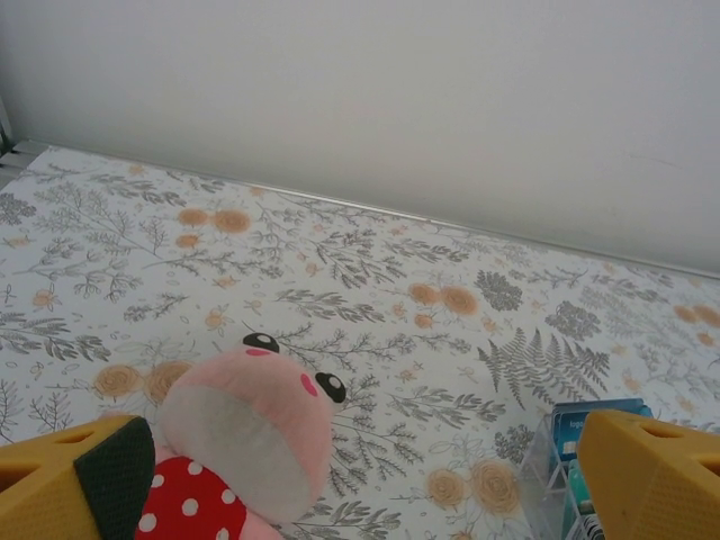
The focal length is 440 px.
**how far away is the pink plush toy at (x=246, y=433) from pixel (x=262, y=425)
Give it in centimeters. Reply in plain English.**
The real-world distance between pixel (x=262, y=425) and the pink plush toy at (x=246, y=433) is approximately 0.9 centimetres.

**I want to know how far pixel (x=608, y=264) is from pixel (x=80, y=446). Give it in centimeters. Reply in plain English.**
The distance of pixel (x=608, y=264) from pixel (x=80, y=446) is about 65.7 centimetres.

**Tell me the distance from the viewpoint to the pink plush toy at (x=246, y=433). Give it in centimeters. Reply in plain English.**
Along the camera's viewing axis, the pink plush toy at (x=246, y=433) is 24.8 centimetres out.

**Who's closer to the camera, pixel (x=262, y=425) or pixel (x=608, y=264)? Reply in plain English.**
Pixel (x=262, y=425) and pixel (x=608, y=264) differ in depth, and the closer of them is pixel (x=262, y=425).

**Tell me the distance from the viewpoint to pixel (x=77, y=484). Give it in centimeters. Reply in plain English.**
Pixel (x=77, y=484) has a depth from the camera of 7.1 centimetres.

